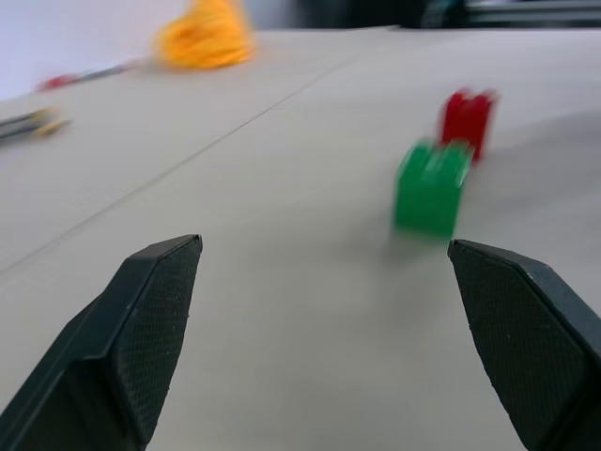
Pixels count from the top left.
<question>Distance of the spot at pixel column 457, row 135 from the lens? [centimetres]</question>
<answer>26.3 cm</answer>
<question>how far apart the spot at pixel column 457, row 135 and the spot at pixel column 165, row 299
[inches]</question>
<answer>9.7 in</answer>
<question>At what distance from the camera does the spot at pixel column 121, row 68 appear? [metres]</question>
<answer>0.698 m</answer>
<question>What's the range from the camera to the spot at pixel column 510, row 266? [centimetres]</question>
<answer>7.5 cm</answer>
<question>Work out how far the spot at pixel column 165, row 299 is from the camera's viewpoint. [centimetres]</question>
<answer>7.5 cm</answer>
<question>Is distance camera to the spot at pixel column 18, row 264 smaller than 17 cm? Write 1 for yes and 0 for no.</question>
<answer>0</answer>
